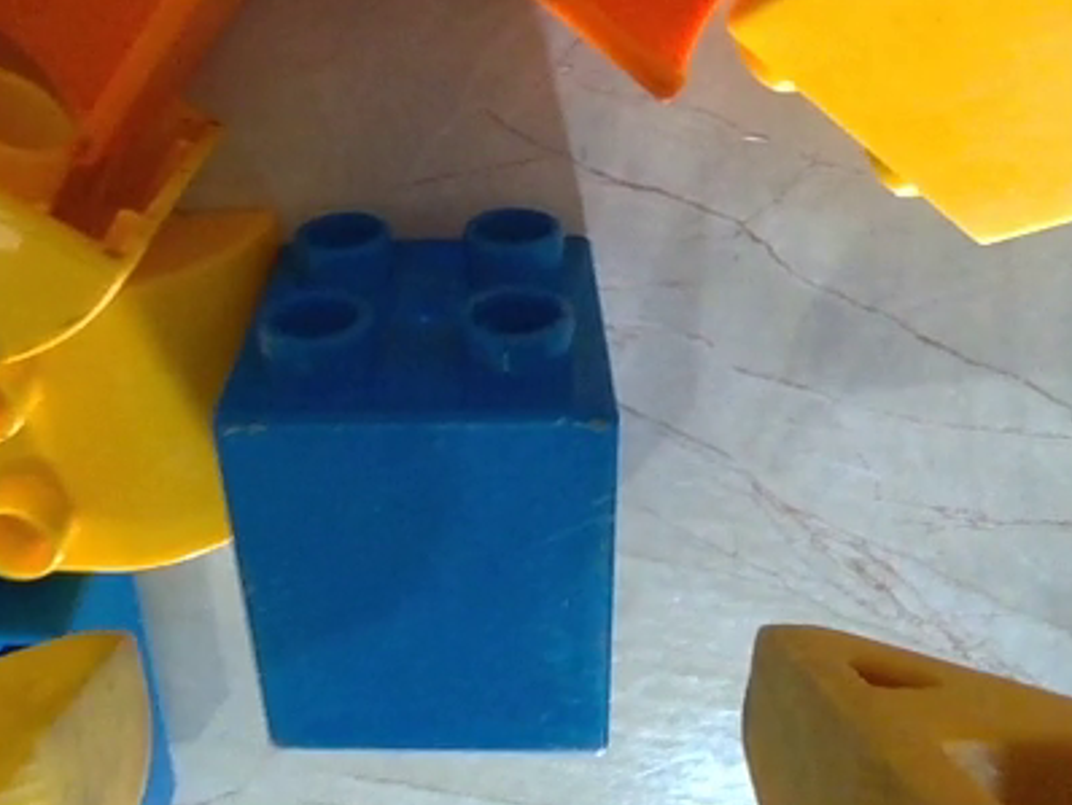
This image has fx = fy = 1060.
The blue lego at 418,413 sits 8.2 cm from the camera.
Lengthwise, the blue lego at 418,413 comes in at around 4.8 cm.
Edge to edge, the blue lego at 418,413 spans 3.1 cm.
